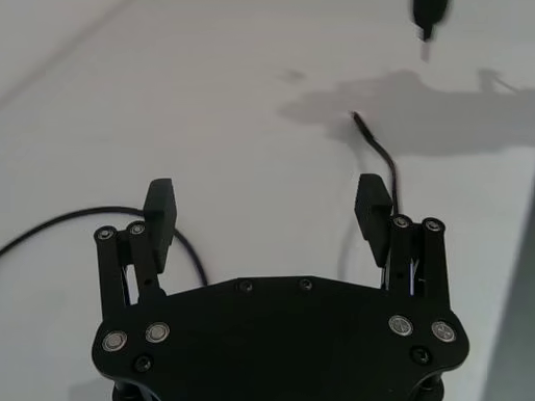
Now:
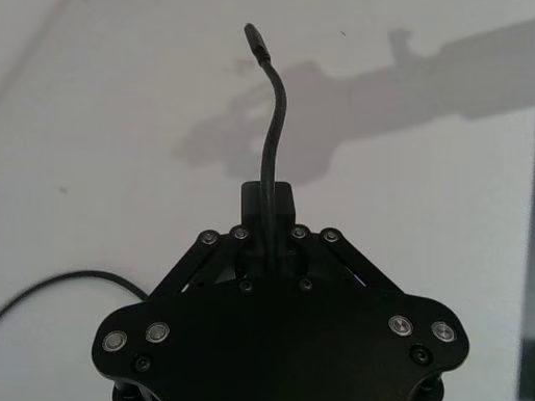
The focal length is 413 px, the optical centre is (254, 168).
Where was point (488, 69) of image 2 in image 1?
[507, 121]
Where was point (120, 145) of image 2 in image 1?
[172, 118]
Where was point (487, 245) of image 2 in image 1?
[486, 252]
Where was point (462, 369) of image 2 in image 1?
hidden
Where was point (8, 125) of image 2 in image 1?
[67, 81]
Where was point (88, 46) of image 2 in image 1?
[155, 34]
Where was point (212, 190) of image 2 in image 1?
[252, 168]
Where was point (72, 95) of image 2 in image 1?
[133, 69]
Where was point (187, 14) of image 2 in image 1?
[252, 27]
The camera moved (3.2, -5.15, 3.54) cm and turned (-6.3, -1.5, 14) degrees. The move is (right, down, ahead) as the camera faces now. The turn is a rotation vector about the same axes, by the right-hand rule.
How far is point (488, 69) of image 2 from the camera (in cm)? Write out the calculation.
Match in image 1: (507, 121)
Lens distortion: small
With the camera's turn undone = (507, 121) rotated by (6.3, 1.5, -14) degrees = (504, 9)
Disparity in y = 9 − 69 = -60 px
Pixels from centre = 9 − 168 = -159 px
Depth = (focal length × move down − pixels from centre × move ahead) ÷ disparity = (413 × (-5.15) − (-159) × 3.54) ÷ (-60) = (-2126.95 − (-562.86)) ÷ (-60) = -1564.09 ÷ (-60) = 26.1 cm
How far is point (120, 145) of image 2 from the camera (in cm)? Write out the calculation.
Match in image 1: (172, 118)
Lens distortion: small
With the camera's turn undone = (172, 118) rotated by (6.3, 1.5, -14) degrees = (166, 92)
Disparity in y = 92 − 145 = -53 px
Pixels from centre = 92 − 168 = -76 px
Depth = (focal length × move down − pixels from centre × move ahead) ÷ disparity = (413 × (-5.15) − (-76) × 3.54) ÷ (-53) = (-2126.95 − (-269.04)) ÷ (-53) = -1857.91 ÷ (-53) = 35.1 cm
